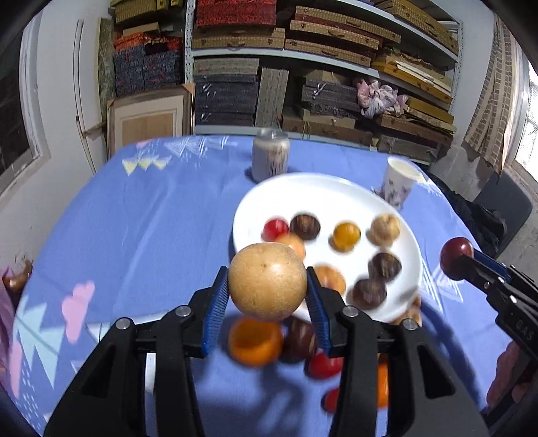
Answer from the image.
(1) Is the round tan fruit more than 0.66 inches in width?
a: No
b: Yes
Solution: b
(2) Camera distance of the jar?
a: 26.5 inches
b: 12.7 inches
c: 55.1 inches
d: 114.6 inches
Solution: b
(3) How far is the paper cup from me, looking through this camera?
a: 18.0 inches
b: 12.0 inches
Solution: b
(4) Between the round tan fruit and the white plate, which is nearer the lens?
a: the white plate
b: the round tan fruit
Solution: b
